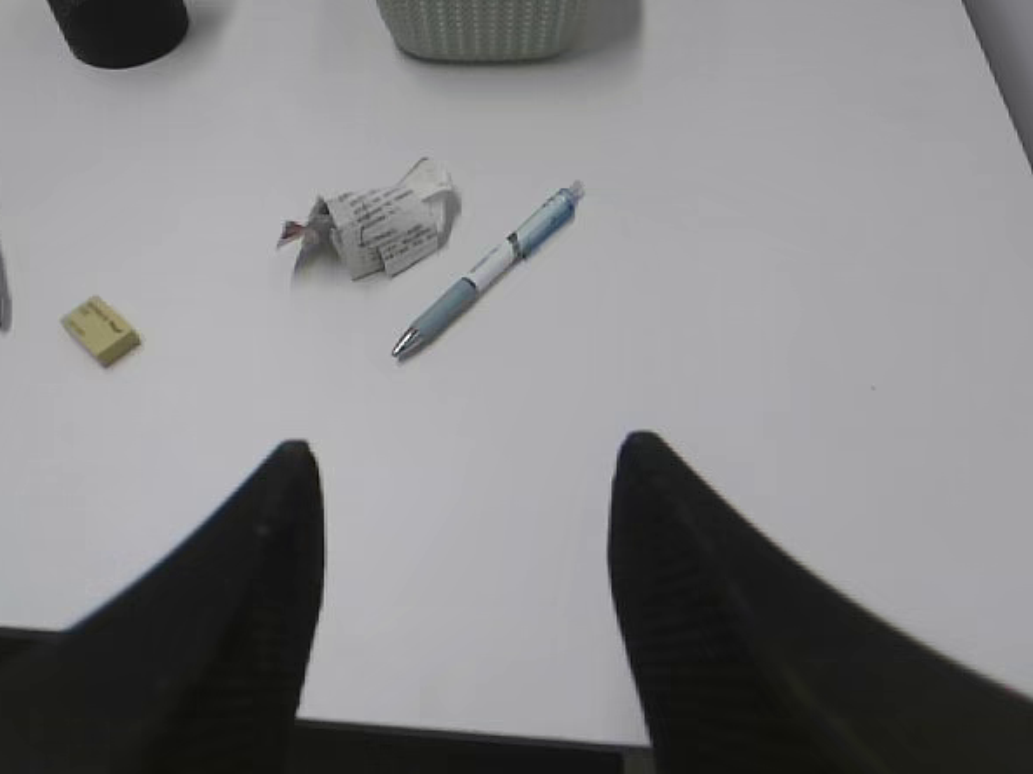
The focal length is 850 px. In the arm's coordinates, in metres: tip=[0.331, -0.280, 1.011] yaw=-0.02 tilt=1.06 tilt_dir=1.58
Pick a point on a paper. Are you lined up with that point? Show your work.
Paper: pixel (384, 229)
Where the gripper would land if lowered straight down: (496, 772)
Error right in the picture ≈ -0.047 m
Error up in the picture ≈ 0.234 m
Picture right, in the arm's axes = (cos(yaw), sin(yaw)) = (cos(-0.02), sin(-0.02)) = (1.000, -0.020)
Picture up, in the arm's axes = (-sin(yaw), cos(yaw)) = (0.020, 1.000)
Move = error right × picture right + error up × picture up = -0.047 × (1.000, -0.020) + 0.234 × (0.020, 1.000) = (-0.042, 0.235) m
Goal = tip + move = (0.331, -0.280) + (-0.042, 0.235) = (0.289, -0.045) m
Length of the move = √((-0.042)² + 0.235²) = 0.239 m
Lined up (within 0.02 m)? 0.239 ≥ 0.02, so no
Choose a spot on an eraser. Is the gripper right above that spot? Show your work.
Eraser: pixel (98, 328)
Where the gripper would land if lowered straight down: (496, 772)
Error right in the picture ≈ -0.181 m
Error up in the picture ≈ 0.189 m
Picture right, in the arm's axes = (cos(yaw), sin(yaw)) = (cos(-0.02), sin(-0.02)) = (1.000, -0.020)
Picture up, in the arm's axes = (-sin(yaw), cos(yaw)) = (0.020, 1.000)
Move = error right × picture right + error up × picture up = -0.181 × (1.000, -0.020) + 0.189 × (0.020, 1.000) = (-0.177, 0.193) m
Goal = tip + move = (0.331, -0.280) + (-0.177, 0.193) = (0.154, -0.087) m
Length of the move = √((-0.177)² + 0.193²) = 0.262 m
Lined up (within 0.02 m)? 0.262 ≥ 0.02, so no
